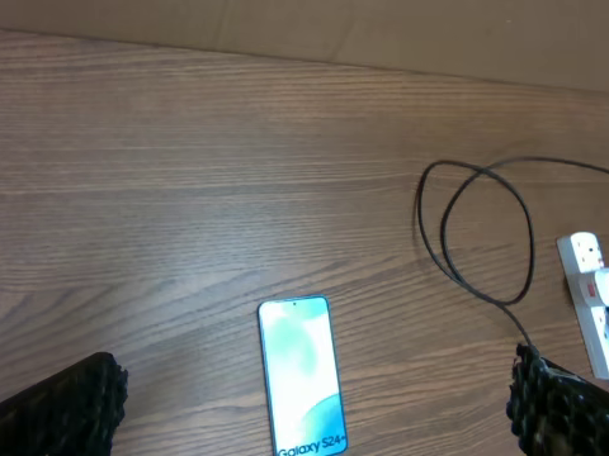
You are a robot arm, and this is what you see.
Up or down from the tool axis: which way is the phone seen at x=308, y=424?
Down
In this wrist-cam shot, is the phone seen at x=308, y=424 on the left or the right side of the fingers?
left
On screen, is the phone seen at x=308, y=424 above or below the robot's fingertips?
Below
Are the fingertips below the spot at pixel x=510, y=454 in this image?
No
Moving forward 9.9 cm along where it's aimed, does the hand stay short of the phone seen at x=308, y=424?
Yes
